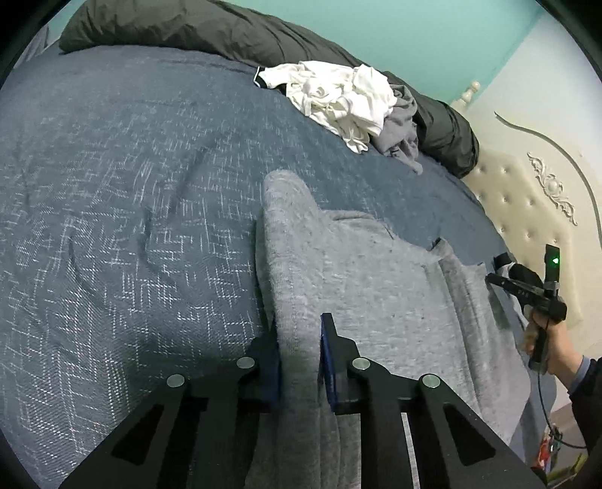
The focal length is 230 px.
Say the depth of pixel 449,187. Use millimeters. 701
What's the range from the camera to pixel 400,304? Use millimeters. 180
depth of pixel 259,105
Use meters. 0.325
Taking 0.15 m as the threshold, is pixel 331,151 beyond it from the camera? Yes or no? yes
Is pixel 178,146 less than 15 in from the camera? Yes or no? yes
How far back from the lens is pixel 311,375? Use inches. 3.6
